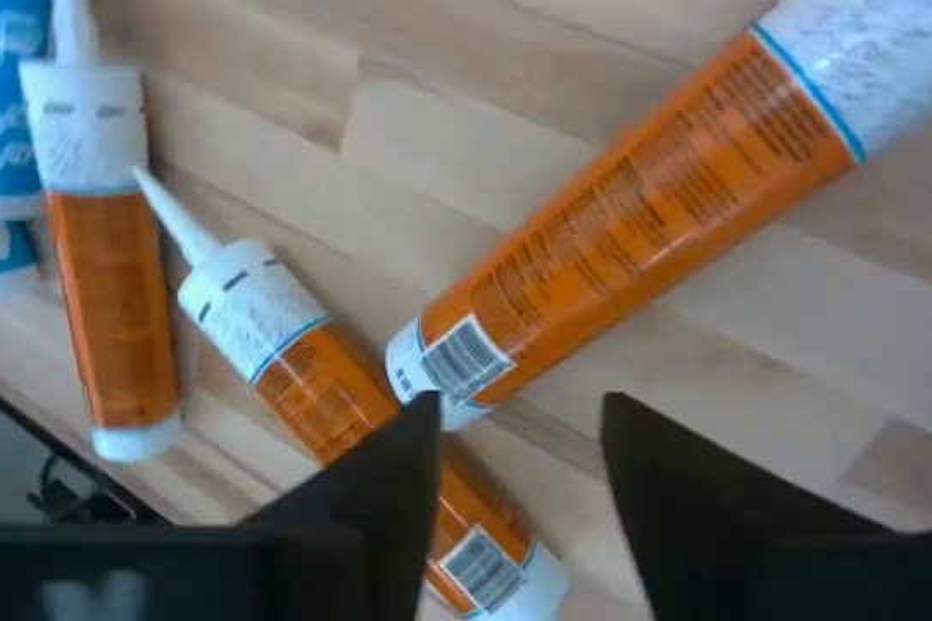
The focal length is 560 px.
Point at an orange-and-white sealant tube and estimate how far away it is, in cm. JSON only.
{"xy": [841, 68], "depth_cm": 12.8}
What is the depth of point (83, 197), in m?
0.262
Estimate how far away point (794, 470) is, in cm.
21.0
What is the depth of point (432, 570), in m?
0.236
